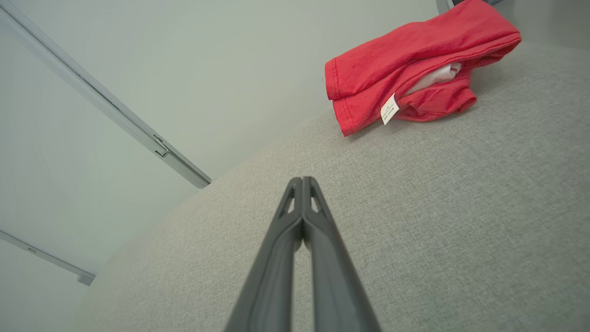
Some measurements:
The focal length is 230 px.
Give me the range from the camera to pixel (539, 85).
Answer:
approx. 19.9 cm
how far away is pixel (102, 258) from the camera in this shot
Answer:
approx. 102.1 cm
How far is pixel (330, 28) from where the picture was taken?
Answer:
approx. 63.0 cm
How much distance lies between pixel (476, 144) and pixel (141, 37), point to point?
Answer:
approx. 77.5 cm
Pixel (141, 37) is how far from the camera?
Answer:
approx. 59.8 cm
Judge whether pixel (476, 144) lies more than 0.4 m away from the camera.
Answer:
no
